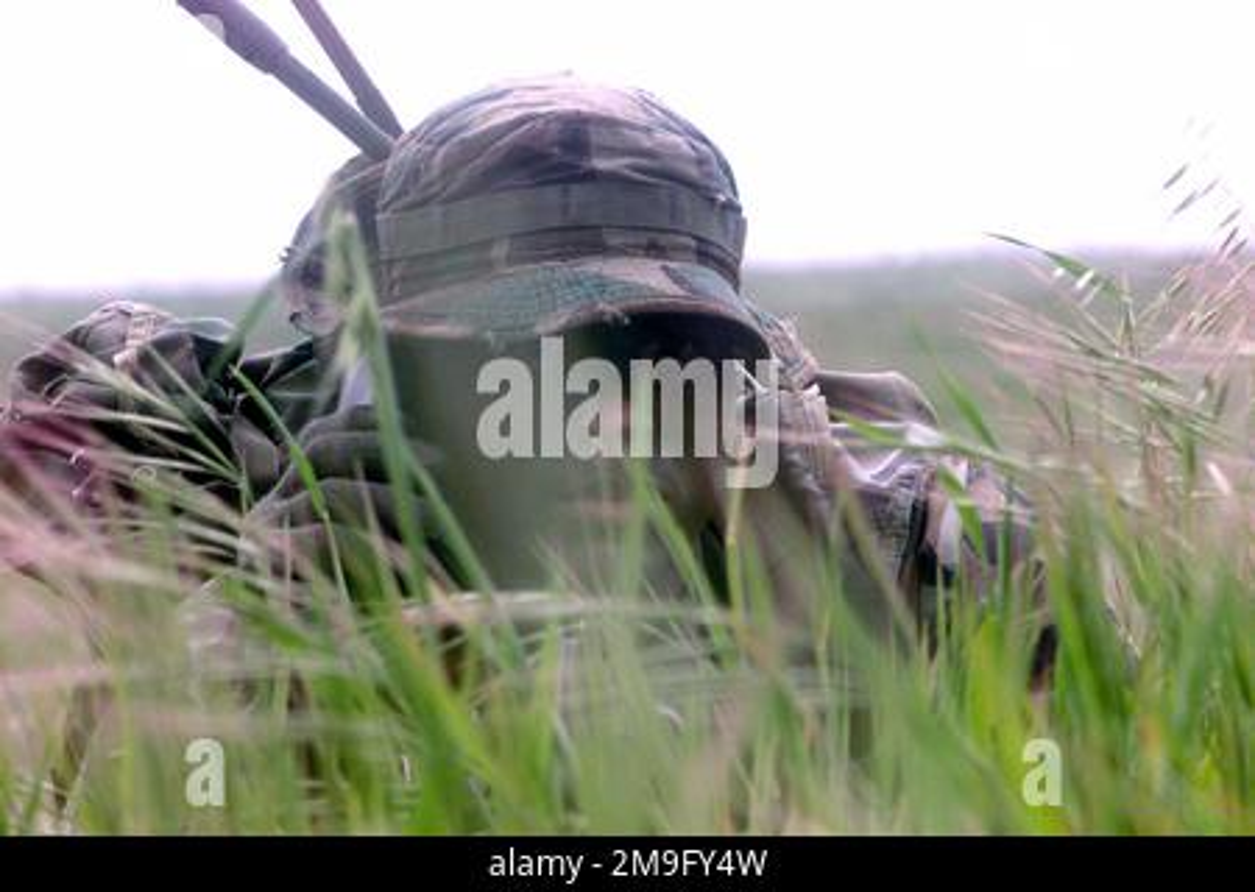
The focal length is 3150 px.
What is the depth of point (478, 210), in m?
1.56
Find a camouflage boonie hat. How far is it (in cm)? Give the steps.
Location: (556, 216)
Opposite edges: (377, 218), (740, 213)
Span in the image = √((740 − 377)² + (218 − 213)²) = 363 px
Physical span ≈ 18.1 cm
Distance from the camera = focal length × physical span ÷ span in the image = 3150 × 18.1 ÷ 363 = 157.1 cm
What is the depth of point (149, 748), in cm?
122.6
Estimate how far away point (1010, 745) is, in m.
1.24
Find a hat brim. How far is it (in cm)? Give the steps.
Location: (570, 299)
Opposite edges: (383, 313), (734, 288)
Span in the image = √((734 − 383)² + (313 − 288)²) = 352 px
Physical span ≈ 16.9 cm
Distance from the camera = focal length × physical span ÷ span in the image = 3150 × 16.9 ÷ 352 = 151.2 cm
